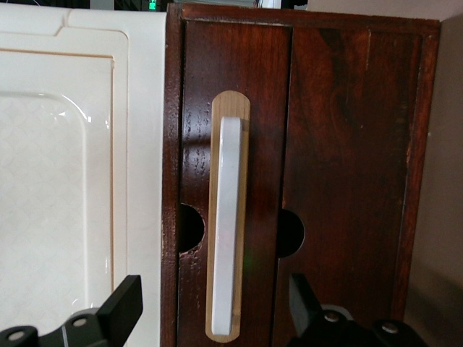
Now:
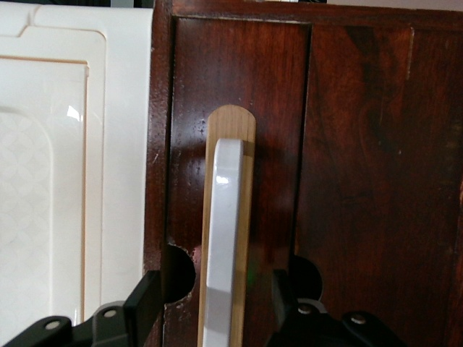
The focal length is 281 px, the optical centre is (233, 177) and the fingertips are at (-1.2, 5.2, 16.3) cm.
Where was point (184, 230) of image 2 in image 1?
[194, 192]
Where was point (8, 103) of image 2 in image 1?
[47, 90]
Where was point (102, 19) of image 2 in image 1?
[124, 21]
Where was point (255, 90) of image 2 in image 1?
[249, 78]
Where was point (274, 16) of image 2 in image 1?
[263, 20]
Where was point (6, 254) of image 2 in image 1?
[47, 216]
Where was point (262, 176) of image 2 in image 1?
[255, 146]
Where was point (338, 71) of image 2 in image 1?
[313, 63]
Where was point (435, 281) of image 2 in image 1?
[389, 226]
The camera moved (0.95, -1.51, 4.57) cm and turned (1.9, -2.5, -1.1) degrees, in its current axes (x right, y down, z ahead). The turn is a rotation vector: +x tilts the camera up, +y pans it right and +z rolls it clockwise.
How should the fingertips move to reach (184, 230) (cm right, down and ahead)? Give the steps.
Match in image 1: (194, 192)
Lens distortion: small
Corrected for the turn = (194, 192) rotated by (-1.9, 2.5, 1.1) degrees = (206, 201)
Shift in y = 201 - 230 = -29 px
Pixels from centre = 201 - 177 = 24 px
Depth = (focal length × move down - pixels from centre × move ahead) / shift = (281 × (-1.51) - 24 × 4.57) / (-29) = (-424.31 - 109.68) / (-29) = -533.99 / (-29) = 18.4 cm
Right of the camera = (x - centre x) × depth / focal length = (184 - 233) × 18.4 / 281 = -3.2 cm
Down from the camera = (y - centre y) × depth / focal length = (230 - 177) × 18.4 / 281 = 3.5 cm
Offset = (right, down, depth) - fingertips = (-3.2, 3.5, 18.4) - (-1.2, 5.2, 16.3) = (-2.0, -1.7, 2.1) cm
Between the fingers? no
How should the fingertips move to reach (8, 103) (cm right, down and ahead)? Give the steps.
Match in image 1: (47, 90)
Lens distortion: small
Corrected for the turn = (47, 90) rotated by (-1.9, 2.5, 1.1) degrees = (67, 99)
Shift in x = 67 - 8 = 59 px
Pixels from centre = 67 - 233 = -166 px
Depth = (focal length × move right - pixels from centre × move ahead) / shift = (281 × 0.95 - (-166) × 4.57) / 59 = (266.95 - (-758.62)) / 59 = 1025.57 / 59 = 17.4 cm
Right of the camera = (x - centre x) × depth / focal length = (8 - 233) × 17.4 / 281 = -13.9 cm
Down from the camera = (y - centre y) × depth / focal length = (103 - 177) × 17.4 / 281 = -4.6 cm
Offset = (right, down, depth) - fingertips = (-13.9, -4.6, 17.4) - (-1.2, 5.2, 16.3) = (-12.7, -9.8, 1.1) cm
Between the fingers? no
